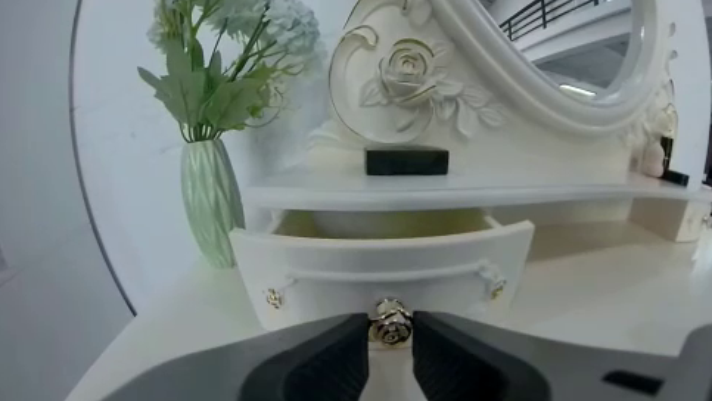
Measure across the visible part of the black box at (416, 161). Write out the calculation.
Actual size ≈ 6.3 cm
Endpoints: (364, 161), (448, 161)
Size in pixels = 448 − 364 = 84 px
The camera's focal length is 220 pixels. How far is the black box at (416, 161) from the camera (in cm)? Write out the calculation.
Distance from the camera = focal length × actual size / size in pixels = 220 × 6.3 / 84 = 16.5 cm
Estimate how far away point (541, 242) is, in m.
0.24
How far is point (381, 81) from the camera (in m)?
0.21
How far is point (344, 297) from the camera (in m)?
0.11
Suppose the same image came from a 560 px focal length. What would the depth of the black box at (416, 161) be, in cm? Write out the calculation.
Distance from the camera = focal length × actual size / size in pixels = 560 × 6.3 / 84 = 42.0 cm
